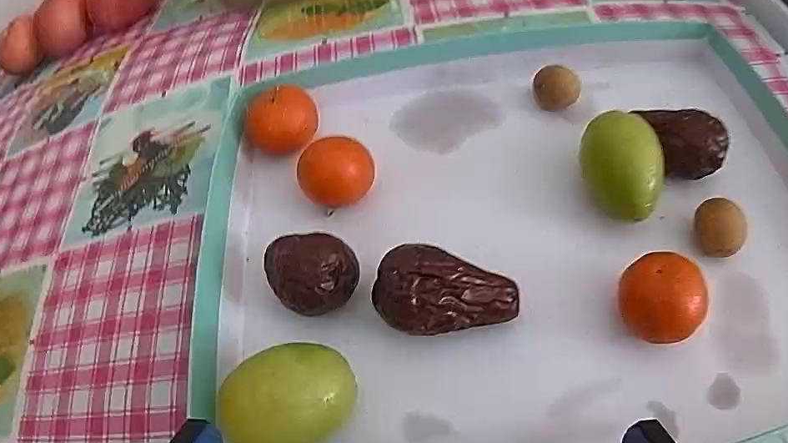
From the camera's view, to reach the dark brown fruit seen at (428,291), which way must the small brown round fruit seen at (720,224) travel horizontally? left
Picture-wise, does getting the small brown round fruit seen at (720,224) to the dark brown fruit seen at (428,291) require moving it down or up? down
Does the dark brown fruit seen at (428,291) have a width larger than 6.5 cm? no
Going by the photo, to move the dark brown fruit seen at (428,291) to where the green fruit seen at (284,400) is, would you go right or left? left
